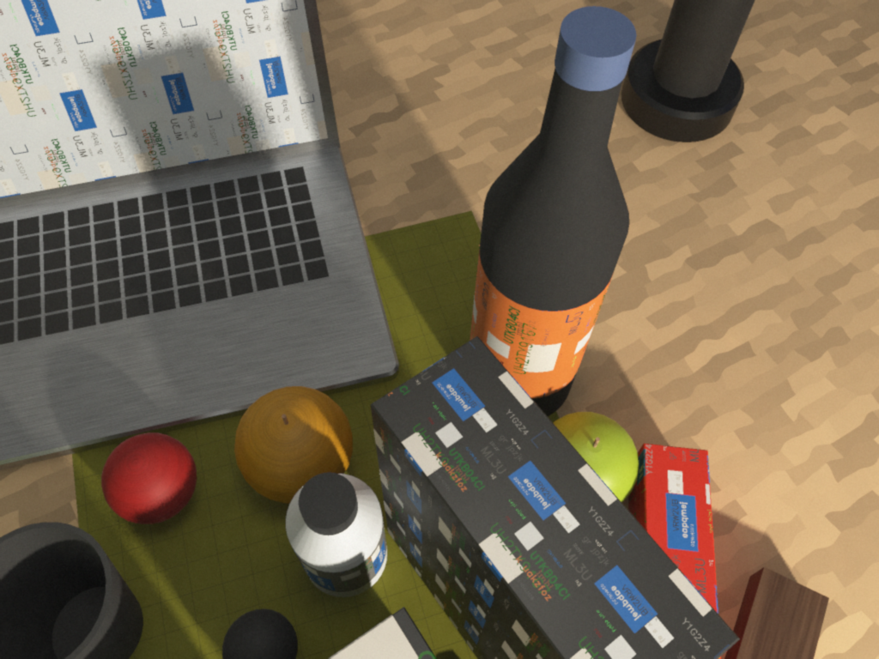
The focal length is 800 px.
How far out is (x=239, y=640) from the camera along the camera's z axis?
444mm

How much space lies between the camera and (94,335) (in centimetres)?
57.2

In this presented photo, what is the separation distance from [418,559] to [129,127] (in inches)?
15.54

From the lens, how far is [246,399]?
54.9cm

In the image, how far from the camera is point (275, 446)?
0.474 meters

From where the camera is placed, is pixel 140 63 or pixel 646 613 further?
pixel 140 63

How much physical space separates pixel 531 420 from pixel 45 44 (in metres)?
0.452

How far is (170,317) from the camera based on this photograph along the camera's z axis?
1.904 ft

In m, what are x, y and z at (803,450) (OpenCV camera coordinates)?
(0.252, 0.084, 0.550)

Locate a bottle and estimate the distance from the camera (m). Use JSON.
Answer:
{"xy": [557, 217], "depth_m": 0.377}

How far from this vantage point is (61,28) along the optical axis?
55.5cm

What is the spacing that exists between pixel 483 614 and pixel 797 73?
60.0 centimetres

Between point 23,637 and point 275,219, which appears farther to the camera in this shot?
point 275,219

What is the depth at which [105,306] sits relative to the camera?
0.583 metres

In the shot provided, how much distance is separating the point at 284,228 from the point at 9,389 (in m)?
0.225

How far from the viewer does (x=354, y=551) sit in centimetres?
42.9

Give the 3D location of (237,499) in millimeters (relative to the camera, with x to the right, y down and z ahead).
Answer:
(-133, 112, 526)

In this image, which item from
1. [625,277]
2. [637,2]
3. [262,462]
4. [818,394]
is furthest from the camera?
[637,2]

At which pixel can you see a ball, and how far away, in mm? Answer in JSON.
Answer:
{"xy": [260, 637], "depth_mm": 444}
